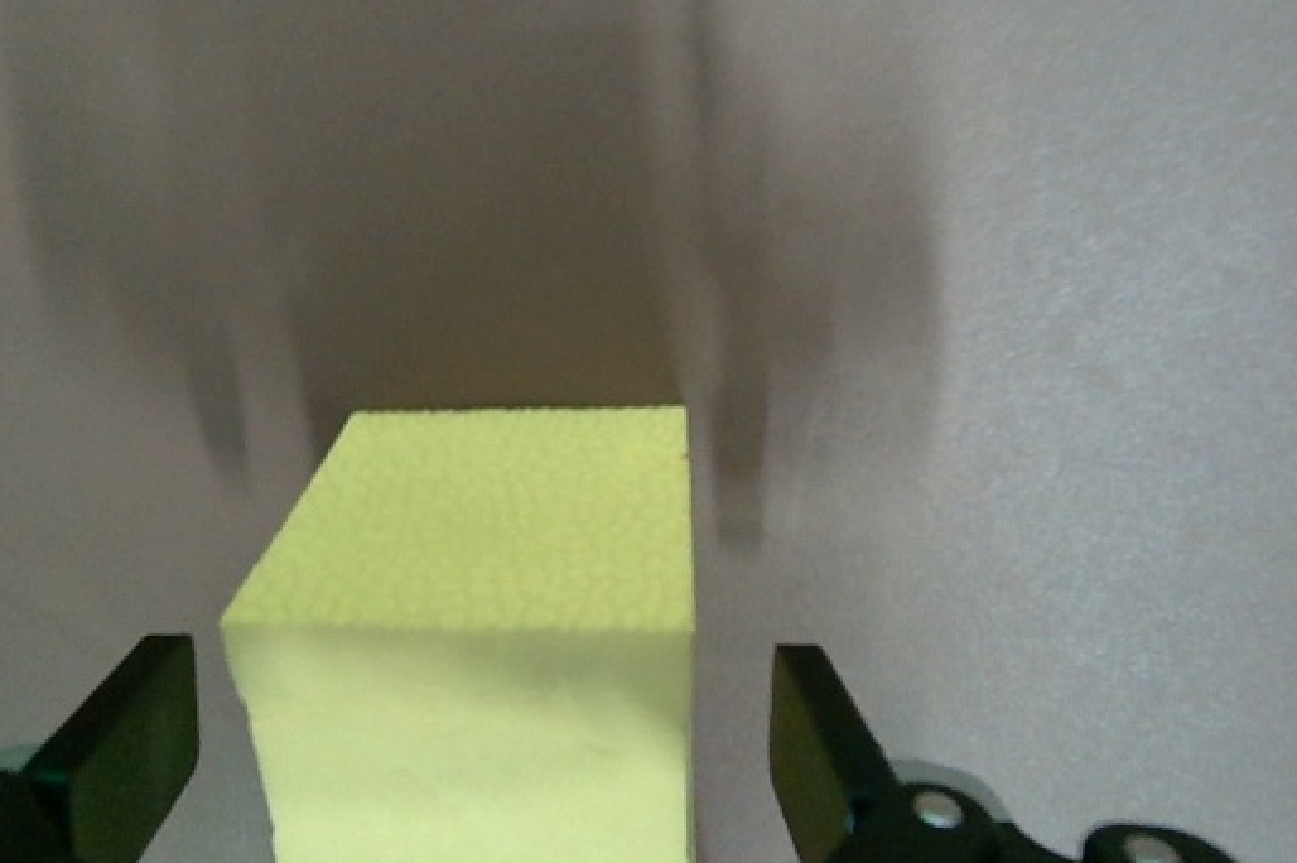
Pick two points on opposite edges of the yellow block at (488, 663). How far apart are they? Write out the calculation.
Physical span ≈ 5.6 cm
Edge pixels: (230, 663), (690, 663)
Apparent span = 690 − 230 = 460 px
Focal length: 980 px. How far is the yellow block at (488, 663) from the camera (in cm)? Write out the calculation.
Depth = focal length × physical span ÷ apparent span = 980 × 5.6 ÷ 460 = 11.9 cm
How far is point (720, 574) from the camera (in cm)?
17.5
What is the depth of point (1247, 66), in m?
0.128
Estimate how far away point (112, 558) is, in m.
0.214
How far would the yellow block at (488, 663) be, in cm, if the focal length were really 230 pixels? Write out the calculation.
Depth = focal length × physical span ÷ apparent span = 230 × 5.6 ÷ 460 = 2.8 cm
